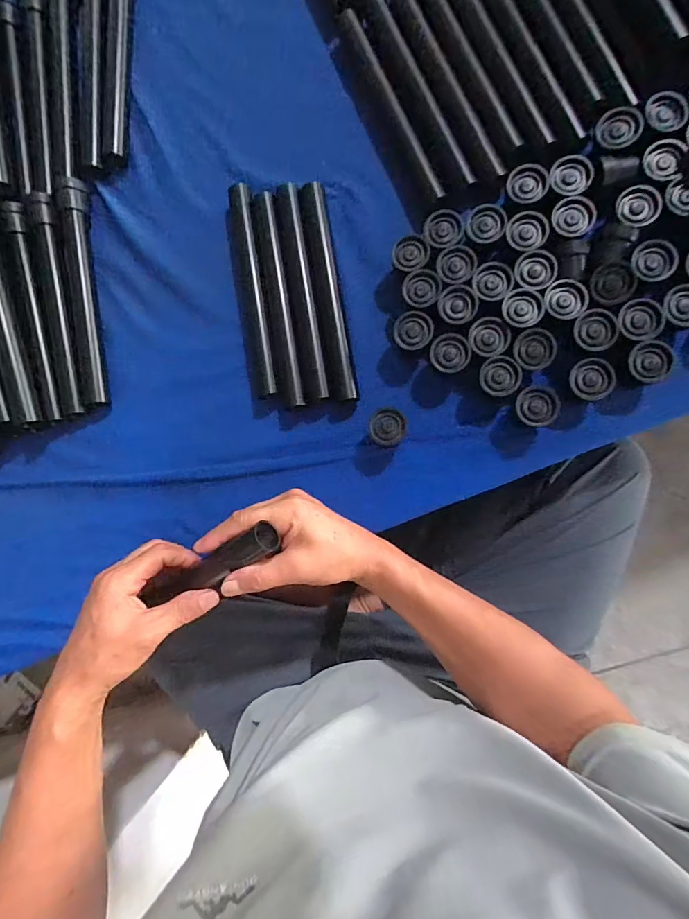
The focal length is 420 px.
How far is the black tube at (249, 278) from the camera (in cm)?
42.7
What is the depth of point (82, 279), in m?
0.450
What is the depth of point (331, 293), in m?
0.406
